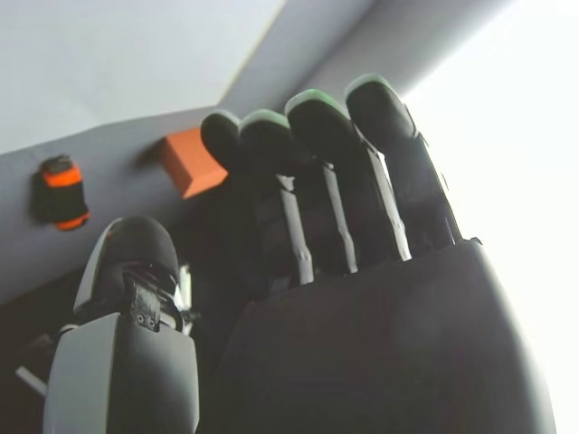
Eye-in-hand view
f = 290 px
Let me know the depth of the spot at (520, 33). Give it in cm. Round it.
28

